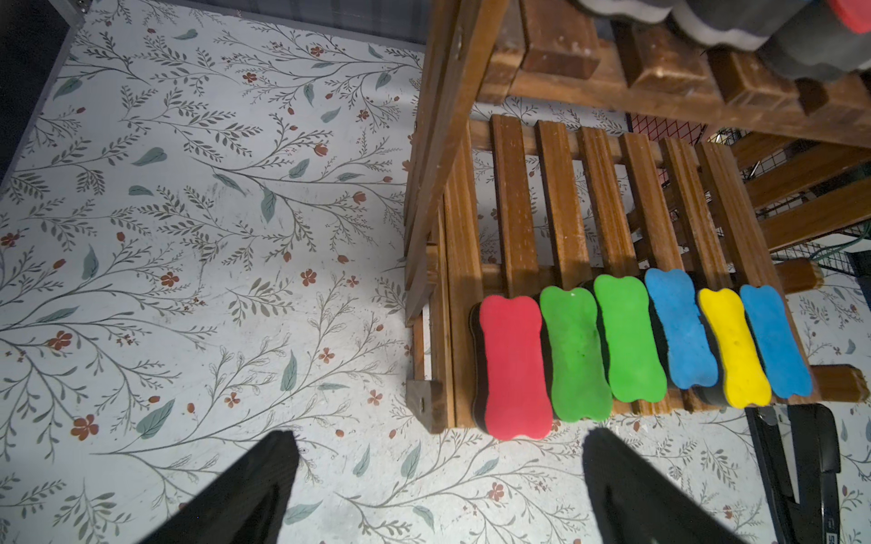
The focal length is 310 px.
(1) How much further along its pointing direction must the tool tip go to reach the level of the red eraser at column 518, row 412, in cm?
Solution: 4.1 cm
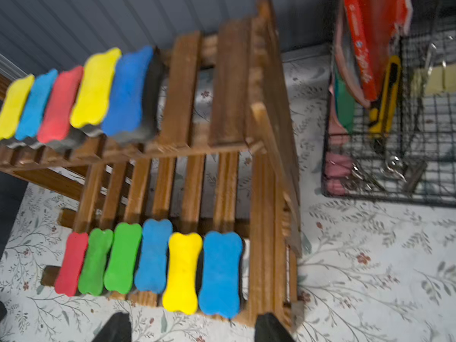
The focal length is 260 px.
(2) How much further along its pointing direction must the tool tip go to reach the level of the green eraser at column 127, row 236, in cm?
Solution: 17.6 cm
